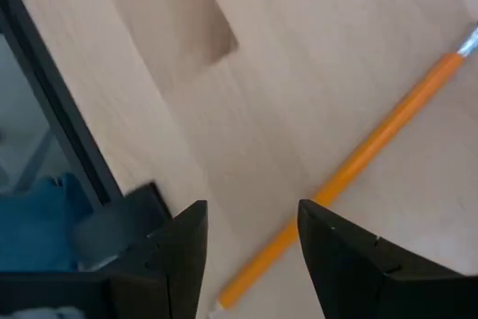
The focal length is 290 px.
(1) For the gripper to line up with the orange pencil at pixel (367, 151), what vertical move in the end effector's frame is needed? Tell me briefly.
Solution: Around 11 millimetres up, I think.
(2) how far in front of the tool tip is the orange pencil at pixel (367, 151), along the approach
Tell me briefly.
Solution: Roughly 35 millimetres.
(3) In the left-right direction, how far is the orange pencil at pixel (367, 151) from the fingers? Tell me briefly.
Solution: From here, 58 millimetres right.
